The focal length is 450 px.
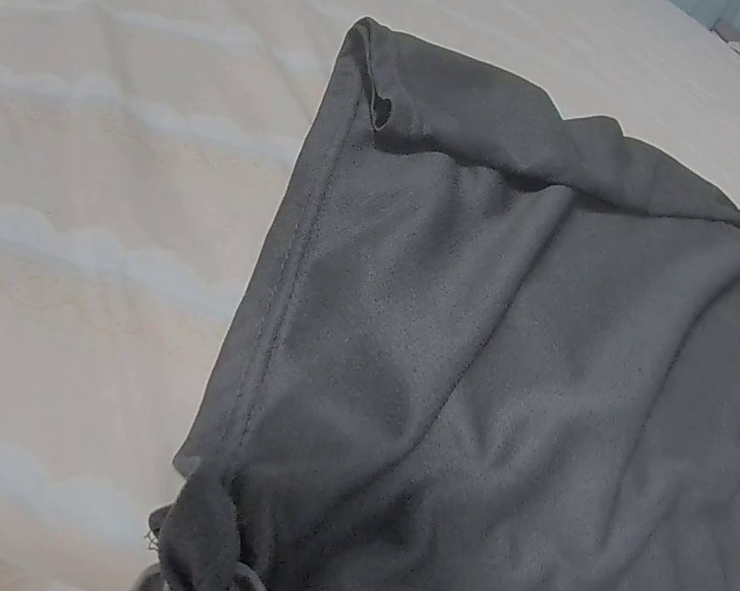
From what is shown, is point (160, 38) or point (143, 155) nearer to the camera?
point (143, 155)

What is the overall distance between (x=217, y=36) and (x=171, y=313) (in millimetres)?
166

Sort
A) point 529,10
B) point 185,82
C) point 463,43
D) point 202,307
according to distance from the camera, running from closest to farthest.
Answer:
point 202,307
point 185,82
point 463,43
point 529,10

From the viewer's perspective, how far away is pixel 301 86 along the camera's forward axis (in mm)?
212

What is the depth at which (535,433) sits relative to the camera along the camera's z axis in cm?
15.8

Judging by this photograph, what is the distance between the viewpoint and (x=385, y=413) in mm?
135

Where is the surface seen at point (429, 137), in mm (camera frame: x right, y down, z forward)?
(28, -67, 200)

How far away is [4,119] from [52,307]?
97mm

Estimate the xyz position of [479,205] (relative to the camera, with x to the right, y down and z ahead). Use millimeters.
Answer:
(47, -38, 201)

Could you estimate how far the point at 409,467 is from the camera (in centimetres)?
13.0

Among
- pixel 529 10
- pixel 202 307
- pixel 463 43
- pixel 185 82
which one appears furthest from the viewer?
pixel 529 10

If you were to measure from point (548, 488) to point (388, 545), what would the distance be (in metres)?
0.061

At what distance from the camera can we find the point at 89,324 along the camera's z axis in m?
0.116

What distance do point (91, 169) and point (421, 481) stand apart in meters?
0.155

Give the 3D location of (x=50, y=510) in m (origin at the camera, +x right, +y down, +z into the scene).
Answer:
(-0.082, 0.059, 0.092)

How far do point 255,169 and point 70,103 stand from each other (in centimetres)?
8.6

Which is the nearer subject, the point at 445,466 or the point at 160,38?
the point at 445,466

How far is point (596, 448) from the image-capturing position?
0.531ft

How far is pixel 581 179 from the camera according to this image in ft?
0.770

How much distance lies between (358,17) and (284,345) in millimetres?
236

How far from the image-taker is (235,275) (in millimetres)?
146

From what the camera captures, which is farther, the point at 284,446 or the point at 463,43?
the point at 463,43

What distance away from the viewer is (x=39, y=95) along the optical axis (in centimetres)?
15.2
